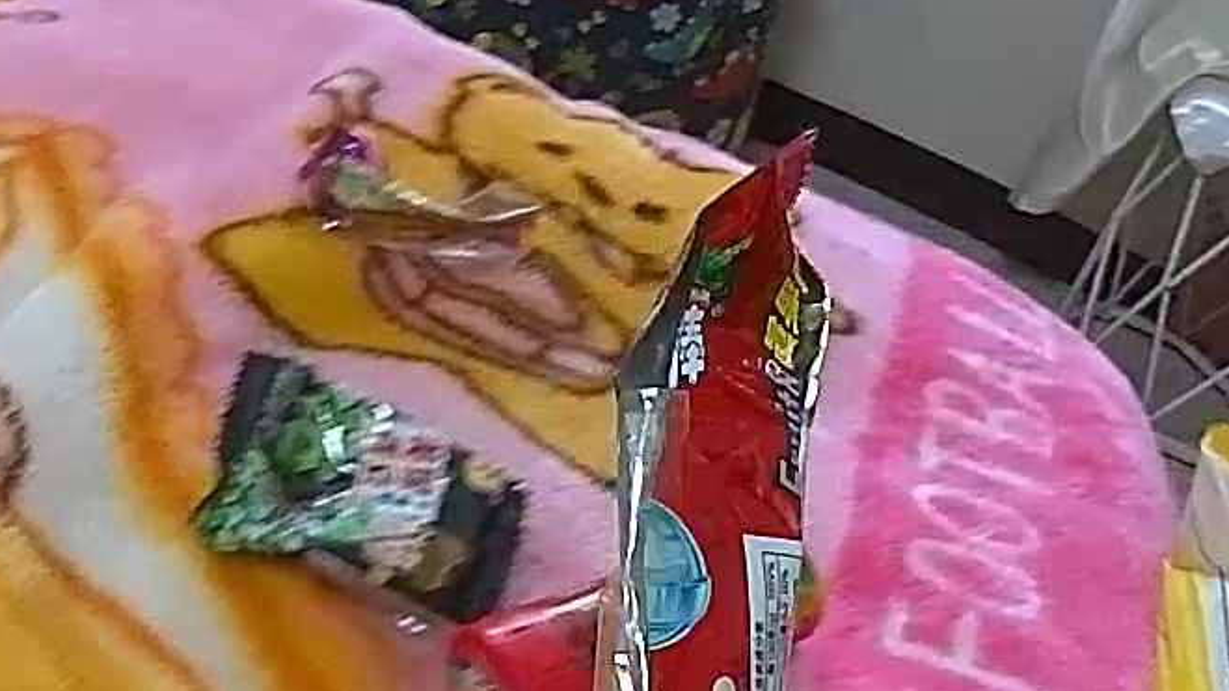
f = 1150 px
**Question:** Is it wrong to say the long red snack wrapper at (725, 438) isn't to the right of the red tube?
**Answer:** yes

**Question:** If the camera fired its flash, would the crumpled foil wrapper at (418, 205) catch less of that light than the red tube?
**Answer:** yes

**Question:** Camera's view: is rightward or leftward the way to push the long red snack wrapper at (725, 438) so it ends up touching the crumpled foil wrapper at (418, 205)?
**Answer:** leftward

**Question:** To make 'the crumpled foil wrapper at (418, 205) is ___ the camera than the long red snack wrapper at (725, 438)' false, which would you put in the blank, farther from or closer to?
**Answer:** closer to

